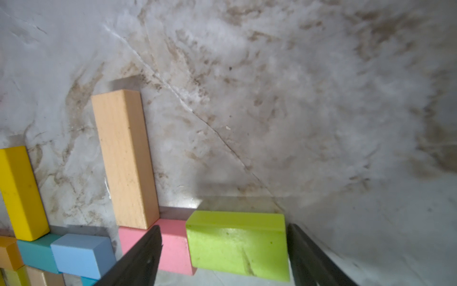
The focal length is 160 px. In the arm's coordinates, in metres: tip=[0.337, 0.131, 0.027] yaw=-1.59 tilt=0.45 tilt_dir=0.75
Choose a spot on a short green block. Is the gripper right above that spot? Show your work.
Short green block: at (236, 245)
Going straight down, the gripper lands at: (226, 233)
Error right in the picture ≈ 0.007 m
Error up in the picture ≈ -0.004 m
Picture right, in the arm's axes = (cos(yaw), sin(yaw)) = (cos(-1.59), sin(-1.59)) = (-0.019, -1.000)
Picture up, in the arm's axes = (-sin(yaw), cos(yaw)) = (1.000, -0.019)
Move = error right * picture right + error up * picture up = 0.007 * (-0.019, -1.000) + (-0.004) * (1.000, -0.019) = (-0.004, -0.007) m
Target = tip + move = (0.337, 0.131) + (-0.004, -0.007) = (0.333, 0.124) m
Distance to move = sqrt((-0.004)^2 + (-0.007)^2) = 0.008 m
Lined up (within 0.02 m)? 0.008 < 0.02, so yes
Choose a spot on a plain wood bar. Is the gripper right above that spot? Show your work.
Plain wood bar: at (123, 159)
Going straight down, the gripper lands at: (226, 233)
Error right in the picture ≈ -0.072 m
Error up in the picture ≈ 0.038 m
Picture right, in the arm's axes = (cos(yaw), sin(yaw)) = (cos(-1.59), sin(-1.59)) = (-0.019, -1.000)
Picture up, in the arm's axes = (-sin(yaw), cos(yaw)) = (1.000, -0.019)
Move = error right * picture right + error up * picture up = -0.072 * (-0.019, -1.000) + 0.038 * (1.000, -0.019) = (0.039, 0.071) m
Target = tip + move = (0.337, 0.131) + (0.039, 0.071) = (0.376, 0.202) m
Distance to move = sqrt(0.039^2 + 0.071^2) = 0.081 m
Lined up (within 0.02 m)? 0.081 >= 0.02, so no
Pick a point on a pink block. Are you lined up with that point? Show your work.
Pink block: at (172, 247)
Going straight down, the gripper lands at: (226, 233)
Error right in the picture ≈ -0.037 m
Error up in the picture ≈ -0.017 m
Picture right, in the arm's axes = (cos(yaw), sin(yaw)) = (cos(-1.59), sin(-1.59)) = (-0.019, -1.000)
Picture up, in the arm's axes = (-sin(yaw), cos(yaw)) = (1.000, -0.019)
Move = error right * picture right + error up * picture up = -0.037 * (-0.019, -1.000) + (-0.017) * (1.000, -0.019) = (-0.016, 0.037) m
Target = tip + move = (0.337, 0.131) + (-0.016, 0.037) = (0.321, 0.168) m
Distance to move = sqrt((-0.016)^2 + 0.037^2) = 0.040 m
Lined up (within 0.02 m)? 0.040 >= 0.02, so no
